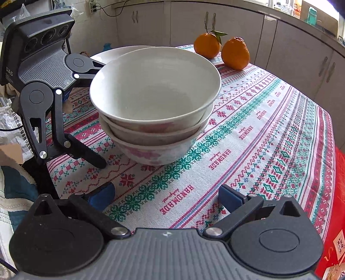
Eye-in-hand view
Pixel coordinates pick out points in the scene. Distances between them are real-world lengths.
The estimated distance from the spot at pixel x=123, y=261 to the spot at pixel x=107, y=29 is 211.4 centimetres.
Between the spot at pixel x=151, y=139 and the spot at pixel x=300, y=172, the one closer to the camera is the spot at pixel x=151, y=139.
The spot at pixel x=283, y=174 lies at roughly 16.9 centimetres from the camera.
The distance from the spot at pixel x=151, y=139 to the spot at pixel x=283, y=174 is 17.8 centimetres.
